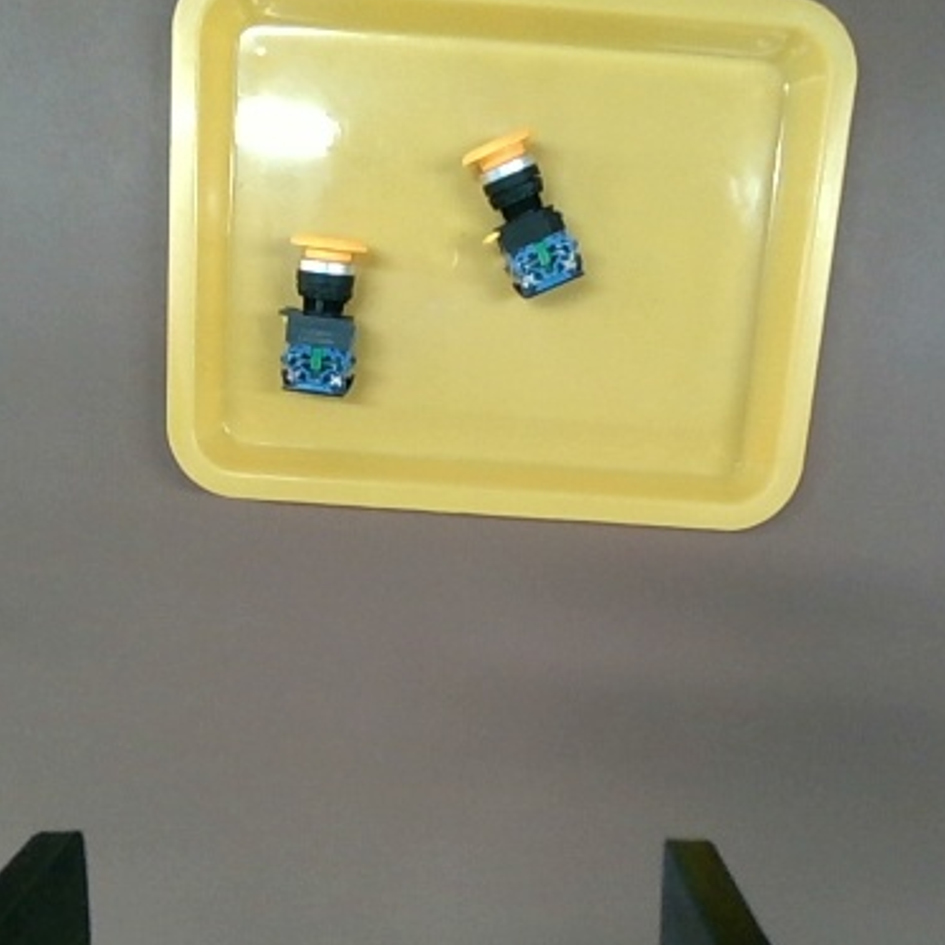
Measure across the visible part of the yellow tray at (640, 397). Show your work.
Physical size ~ 33.6 cm
Opposite edges: (169, 220), (827, 266)
Size in pixels = sqrt((827 - 169)**2 + (266 - 220)**2) = 660 px
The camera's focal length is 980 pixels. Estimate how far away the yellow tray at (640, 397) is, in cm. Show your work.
Depth = focal length * physical size / size in pixels = 980 * 33.6 / 660 = 49.9 cm
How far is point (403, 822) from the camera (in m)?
0.581
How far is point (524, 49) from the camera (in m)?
0.497
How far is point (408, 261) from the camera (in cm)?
51.9
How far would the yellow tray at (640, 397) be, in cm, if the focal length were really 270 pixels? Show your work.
Depth = focal length * physical size / size in pixels = 270 * 33.6 / 660 = 13.7 cm
